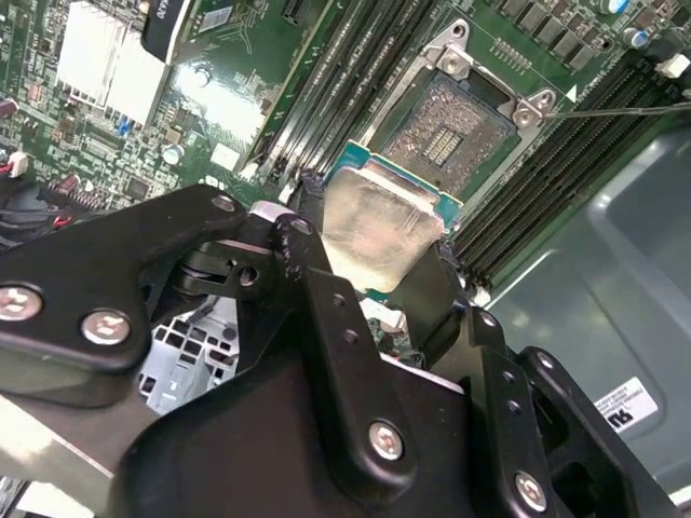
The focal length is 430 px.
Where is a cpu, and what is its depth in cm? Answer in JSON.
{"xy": [378, 227], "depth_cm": 14.6}
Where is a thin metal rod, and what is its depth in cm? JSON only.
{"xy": [600, 112], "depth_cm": 21.2}
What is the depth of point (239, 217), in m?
0.10
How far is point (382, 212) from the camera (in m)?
0.14
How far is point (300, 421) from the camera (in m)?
0.07
